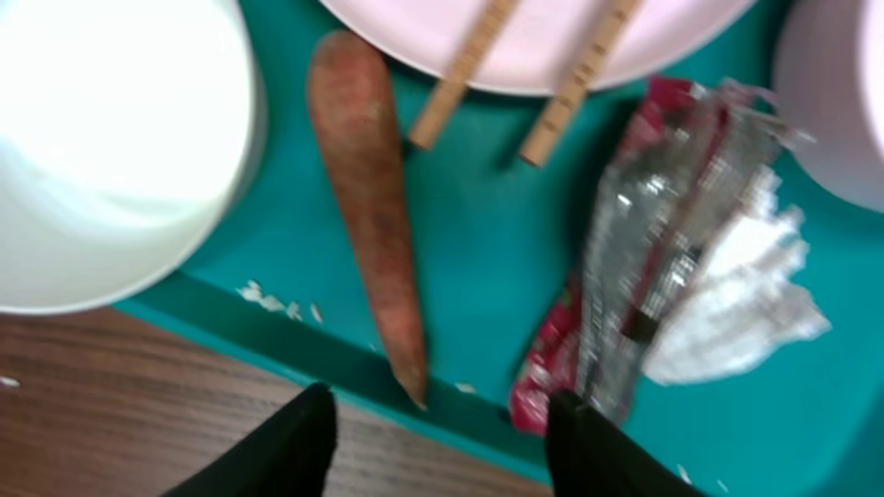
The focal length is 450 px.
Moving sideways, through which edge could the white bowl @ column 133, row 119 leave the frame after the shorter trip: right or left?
left

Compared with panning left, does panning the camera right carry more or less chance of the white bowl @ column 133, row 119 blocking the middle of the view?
less

